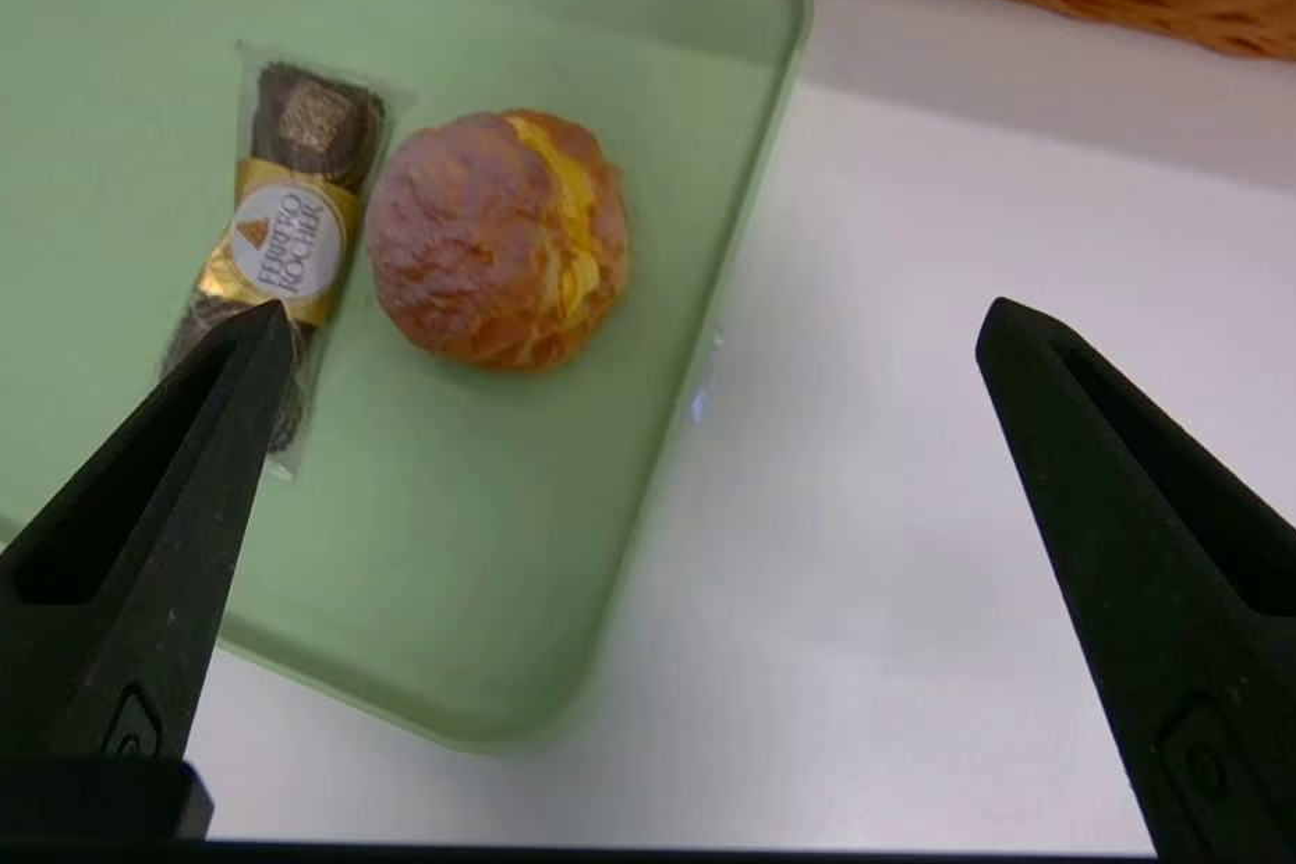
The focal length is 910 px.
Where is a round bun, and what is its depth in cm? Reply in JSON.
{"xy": [494, 206], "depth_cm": 23.2}
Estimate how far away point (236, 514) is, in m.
0.099
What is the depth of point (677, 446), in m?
0.271
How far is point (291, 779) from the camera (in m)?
0.270
